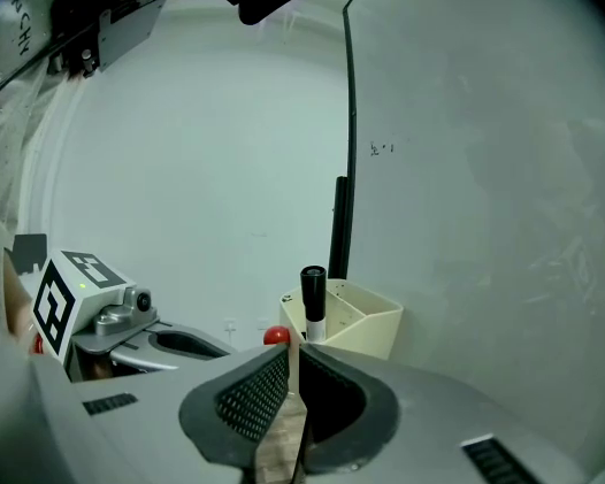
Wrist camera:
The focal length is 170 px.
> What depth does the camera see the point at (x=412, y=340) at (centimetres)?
13.8
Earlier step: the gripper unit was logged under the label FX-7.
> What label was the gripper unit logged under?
FX-7
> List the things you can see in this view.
Dark gripper fingertips, a cream holder, a black and white marker, a small red round object, a cube with black and white patterns, and a pale board with a dark edge strip.
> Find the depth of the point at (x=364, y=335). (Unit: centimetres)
13.2
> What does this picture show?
It shows a close view from a gripper with dark fingertips, facing a cream compartment holder and a black and white pen-like object, with a black and white patterned cube off to the left.
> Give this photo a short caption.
A gripper reaches toward a cream holder with a black-capped marker in front of a pale board.
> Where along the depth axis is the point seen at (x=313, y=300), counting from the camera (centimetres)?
11.8
